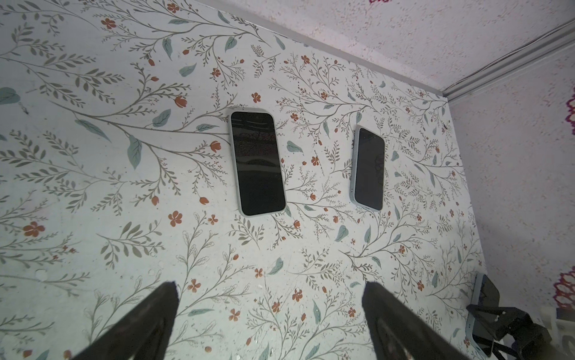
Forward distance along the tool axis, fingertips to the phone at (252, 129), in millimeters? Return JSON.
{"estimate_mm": 244}
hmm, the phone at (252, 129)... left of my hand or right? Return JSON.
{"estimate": "left"}
